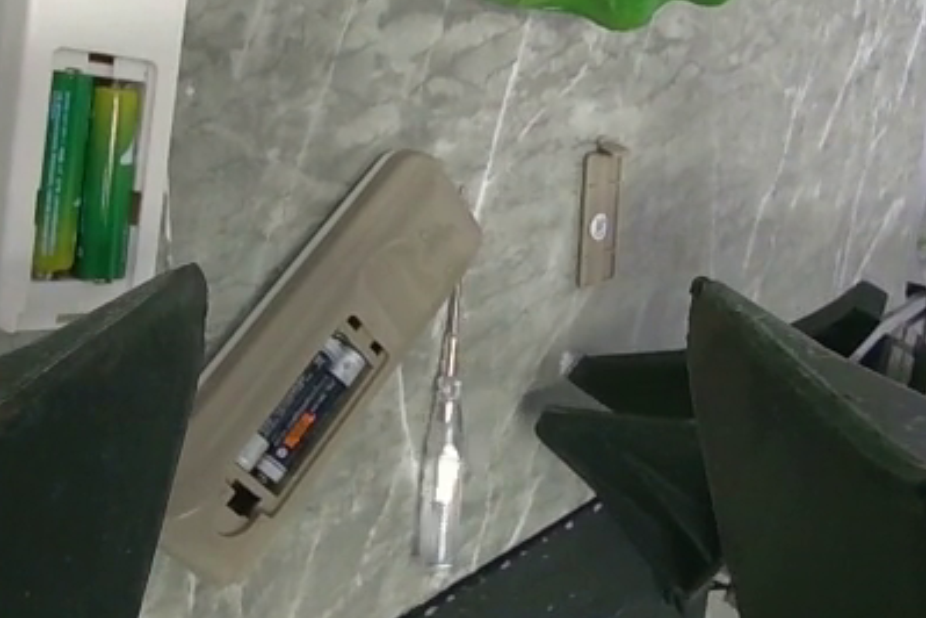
[request] Which side of the beige remote do I nudge, left or right, so it ends up farther from the middle of the image? Format: JSON
[reply] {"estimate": "right"}
[request] Cropping away the half of the image with the beige remote, which half would be kept, right or left? Format: JSON
[reply] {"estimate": "right"}
